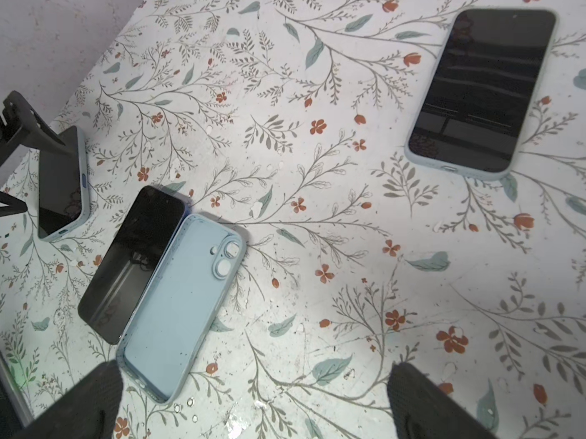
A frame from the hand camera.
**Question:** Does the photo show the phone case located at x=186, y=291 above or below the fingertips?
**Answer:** above

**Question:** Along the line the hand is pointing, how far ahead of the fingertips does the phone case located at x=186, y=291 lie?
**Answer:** 147 mm

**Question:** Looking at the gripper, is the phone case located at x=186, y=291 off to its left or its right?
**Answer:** left

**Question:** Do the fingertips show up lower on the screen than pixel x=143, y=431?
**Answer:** no

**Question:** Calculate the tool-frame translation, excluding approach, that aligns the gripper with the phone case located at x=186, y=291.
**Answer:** 65 mm left and 89 mm down

